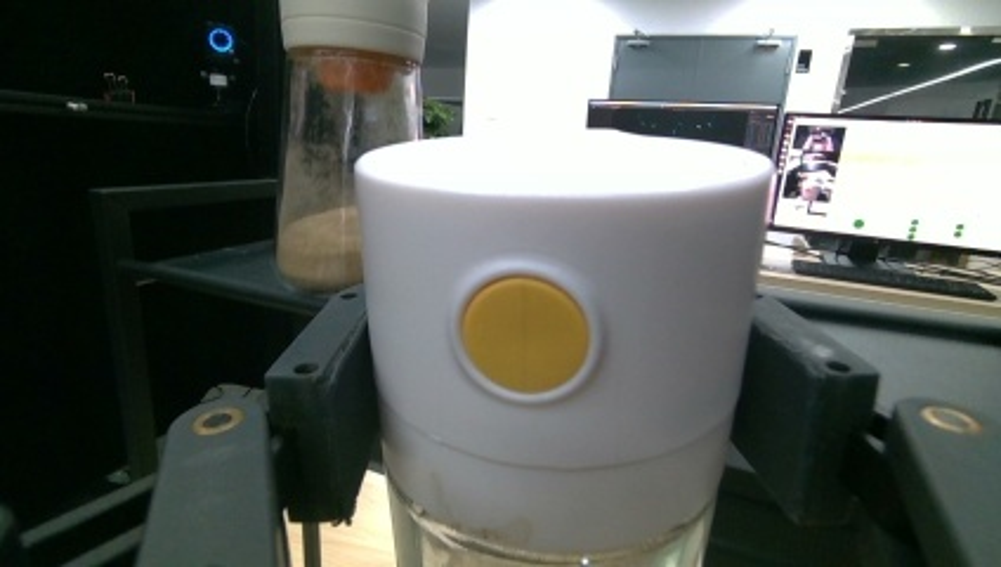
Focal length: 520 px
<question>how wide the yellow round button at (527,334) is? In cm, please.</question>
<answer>1.5 cm</answer>
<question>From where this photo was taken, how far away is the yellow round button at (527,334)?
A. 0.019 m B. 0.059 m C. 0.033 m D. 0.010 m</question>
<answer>B. 0.059 m</answer>
